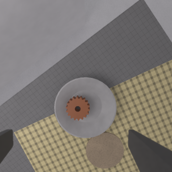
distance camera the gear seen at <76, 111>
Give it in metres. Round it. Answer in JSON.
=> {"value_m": 0.33}
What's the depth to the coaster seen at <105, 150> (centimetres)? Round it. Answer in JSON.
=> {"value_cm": 37}
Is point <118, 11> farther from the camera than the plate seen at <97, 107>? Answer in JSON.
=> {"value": true}
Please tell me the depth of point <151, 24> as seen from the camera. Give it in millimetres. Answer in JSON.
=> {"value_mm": 338}
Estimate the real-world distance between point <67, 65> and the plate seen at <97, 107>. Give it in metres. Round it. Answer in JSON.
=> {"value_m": 0.13}
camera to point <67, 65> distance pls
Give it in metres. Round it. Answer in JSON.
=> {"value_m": 0.35}
